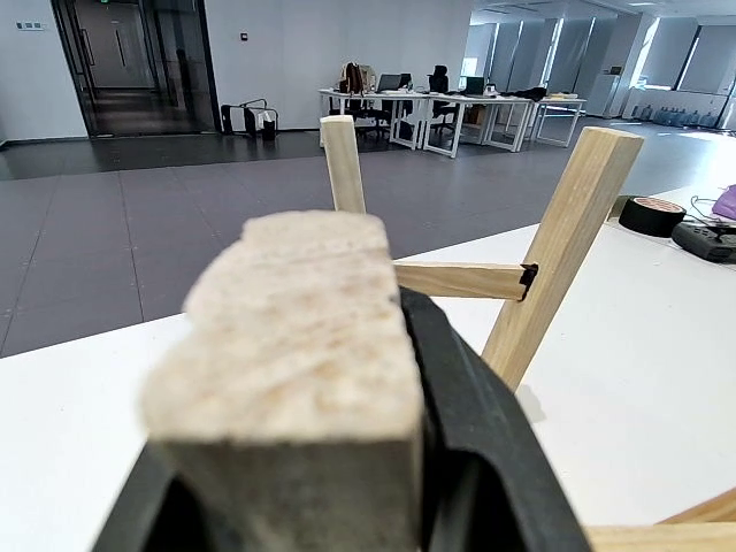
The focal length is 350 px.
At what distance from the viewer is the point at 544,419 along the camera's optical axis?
11.94 inches

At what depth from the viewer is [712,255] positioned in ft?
1.957

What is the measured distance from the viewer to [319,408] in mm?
45

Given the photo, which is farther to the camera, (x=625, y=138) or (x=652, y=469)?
(x=652, y=469)

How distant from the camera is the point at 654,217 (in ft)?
2.231

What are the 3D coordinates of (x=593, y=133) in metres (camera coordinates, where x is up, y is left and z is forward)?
(0.073, -0.107, 0.163)

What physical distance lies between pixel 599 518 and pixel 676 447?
11.0 cm

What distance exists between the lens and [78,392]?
0.306 meters

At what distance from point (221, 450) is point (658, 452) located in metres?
0.362

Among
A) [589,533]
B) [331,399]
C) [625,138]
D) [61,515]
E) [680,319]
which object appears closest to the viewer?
[331,399]

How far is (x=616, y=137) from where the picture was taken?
15.4cm

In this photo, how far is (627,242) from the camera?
2.222ft

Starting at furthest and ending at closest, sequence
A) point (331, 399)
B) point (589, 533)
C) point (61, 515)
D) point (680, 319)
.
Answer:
point (680, 319), point (61, 515), point (589, 533), point (331, 399)

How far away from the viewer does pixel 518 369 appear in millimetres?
217

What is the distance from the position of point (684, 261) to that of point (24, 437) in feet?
2.974

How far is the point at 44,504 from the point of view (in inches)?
8.90

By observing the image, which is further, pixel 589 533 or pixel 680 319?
pixel 680 319

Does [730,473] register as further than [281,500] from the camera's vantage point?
Yes

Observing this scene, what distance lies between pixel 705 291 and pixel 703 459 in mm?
366

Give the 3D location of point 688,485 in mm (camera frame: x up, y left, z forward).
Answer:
(-146, -241, 256)

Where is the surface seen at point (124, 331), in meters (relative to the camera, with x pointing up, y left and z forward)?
(-0.045, 0.258, 0.375)

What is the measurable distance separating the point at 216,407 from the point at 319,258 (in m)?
0.036
